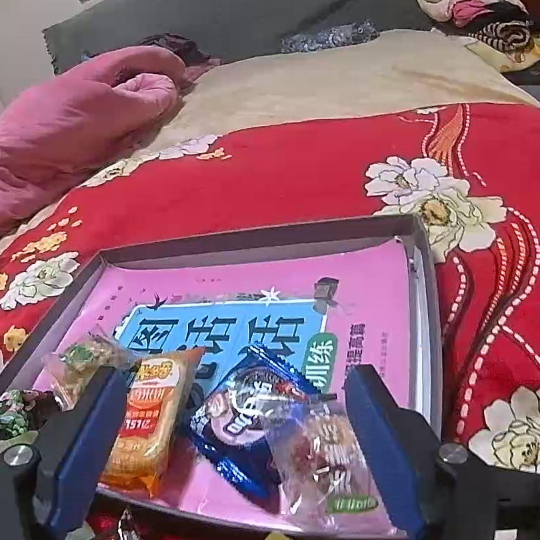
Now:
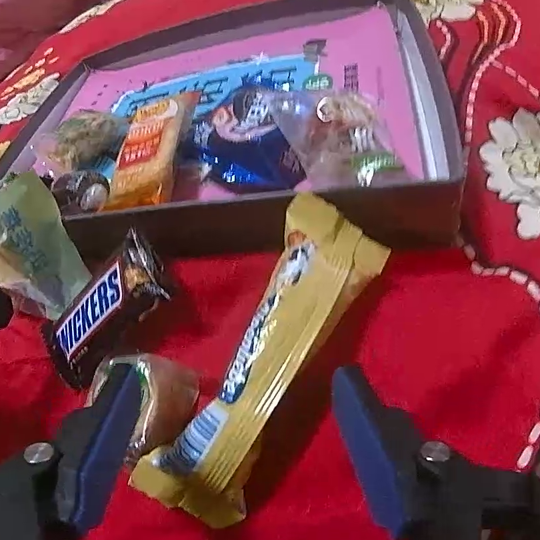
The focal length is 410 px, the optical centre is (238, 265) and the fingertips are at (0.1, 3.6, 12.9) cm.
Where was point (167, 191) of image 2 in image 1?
[162, 473]
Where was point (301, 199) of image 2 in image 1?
[274, 537]
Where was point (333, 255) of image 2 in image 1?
out of view
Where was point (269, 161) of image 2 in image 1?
[255, 468]
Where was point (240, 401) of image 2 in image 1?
out of view
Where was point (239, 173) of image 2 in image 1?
[230, 467]
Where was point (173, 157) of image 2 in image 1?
[169, 437]
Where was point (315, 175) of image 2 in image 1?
[293, 505]
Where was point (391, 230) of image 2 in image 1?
out of view
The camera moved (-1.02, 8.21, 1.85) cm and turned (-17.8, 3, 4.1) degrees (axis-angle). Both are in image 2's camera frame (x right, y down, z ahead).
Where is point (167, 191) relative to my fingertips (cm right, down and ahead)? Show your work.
Match in image 1: (162, 473)
Lens distortion: too large to triangulate
Depth ≈ 19.0 cm
Right of the camera = (x - centre x) · depth / focal length = (167 - 238) · 19.0 / 410 = -3.3 cm
Down from the camera = (y - centre y) · depth / focal length = (191 - 265) · 19.0 / 410 = -3.4 cm
Offset = (right, down, depth) - fingertips = (-3.3, -3.4, 19.0) - (0.1, 3.6, 12.9) = (-3.4, -7.0, 6.1) cm
Is that point where the fingertips would close? no
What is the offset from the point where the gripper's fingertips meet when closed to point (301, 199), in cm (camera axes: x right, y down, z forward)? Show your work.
Match in image 1: (274, 537)
Lens distortion: too large to triangulate
Depth ≈ 14.1 cm
Right of the camera = (x - centre x) · depth / focal length = (301 - 238) · 14.1 / 410 = 2.2 cm
Down from the camera = (y - centre y) · depth / focal length = (199 - 265) · 14.1 / 410 = -2.3 cm
Offset = (right, down, depth) - fingertips = (2.2, -2.3, 14.1) - (0.1, 3.6, 12.9) = (2.1, -5.9, 1.2) cm
Is that point where the fingertips would close? no
